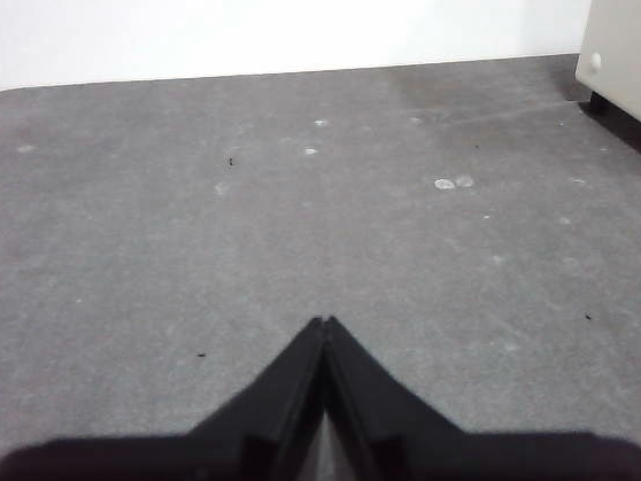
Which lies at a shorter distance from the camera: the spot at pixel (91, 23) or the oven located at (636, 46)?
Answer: The oven located at (636, 46), by the look of it.
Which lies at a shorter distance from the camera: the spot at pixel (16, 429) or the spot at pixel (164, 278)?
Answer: The spot at pixel (16, 429), by the look of it.
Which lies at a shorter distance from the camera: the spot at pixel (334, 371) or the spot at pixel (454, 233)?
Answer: The spot at pixel (334, 371), by the look of it.
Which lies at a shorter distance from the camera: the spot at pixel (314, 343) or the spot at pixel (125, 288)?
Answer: The spot at pixel (314, 343), by the look of it.
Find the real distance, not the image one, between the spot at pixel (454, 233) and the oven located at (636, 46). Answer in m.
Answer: About 0.256 meters, straight-line.
